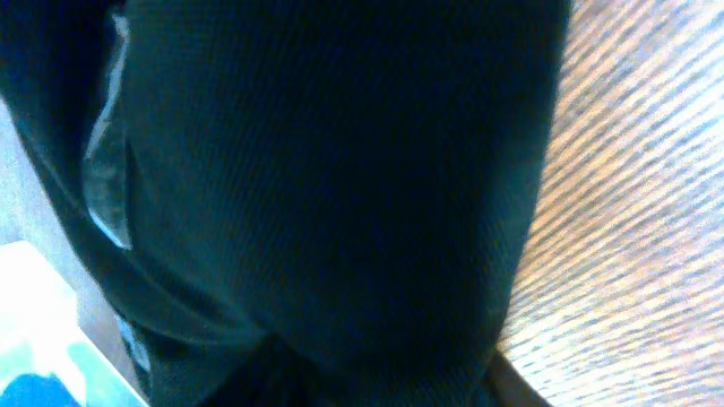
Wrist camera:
### The spot at pixel <101, 340> or the spot at pixel <694, 210>: which one is farther away from the camera? Reply in plain English.
That would be the spot at pixel <101, 340>.

### From the viewpoint of this shot, is the spot at pixel <399, 143> under 100 mm away? Reply YES or NO.
YES

### how far is it the spot at pixel <399, 143> to the spot at pixel <479, 268>
(in millimeters) Reply in plain English.
Around 31 mm.

### Depth estimate for the spot at pixel <346, 303>, please. (in millimeters) Reply in plain English.
Its depth is about 77 mm.

### Estimate the camera's range to the spot at pixel <479, 268>. (in millimeters) Reply in plain English.
Around 76 mm.

